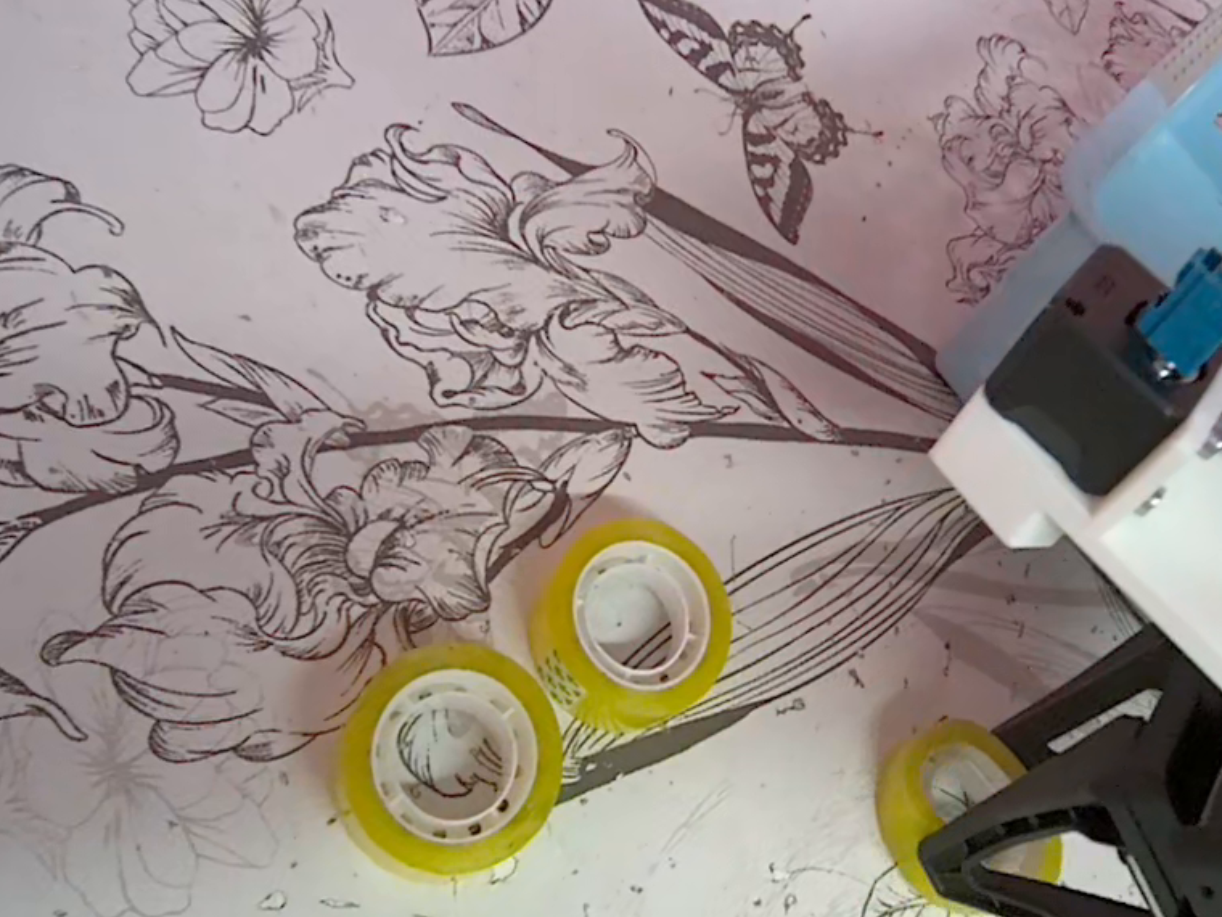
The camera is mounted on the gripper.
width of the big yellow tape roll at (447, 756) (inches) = 1.8
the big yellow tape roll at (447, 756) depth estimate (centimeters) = 25.2
